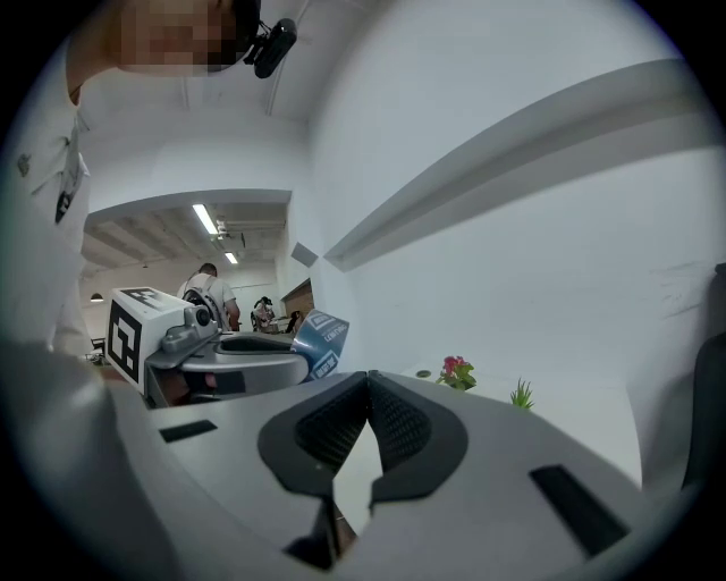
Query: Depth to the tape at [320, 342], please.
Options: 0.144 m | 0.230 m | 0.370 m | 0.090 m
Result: 0.144 m
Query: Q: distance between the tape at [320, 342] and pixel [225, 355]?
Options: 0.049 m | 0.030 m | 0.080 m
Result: 0.080 m
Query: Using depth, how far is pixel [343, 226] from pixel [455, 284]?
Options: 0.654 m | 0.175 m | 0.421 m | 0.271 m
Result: 0.654 m
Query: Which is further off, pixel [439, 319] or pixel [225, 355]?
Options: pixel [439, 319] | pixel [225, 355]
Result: pixel [439, 319]
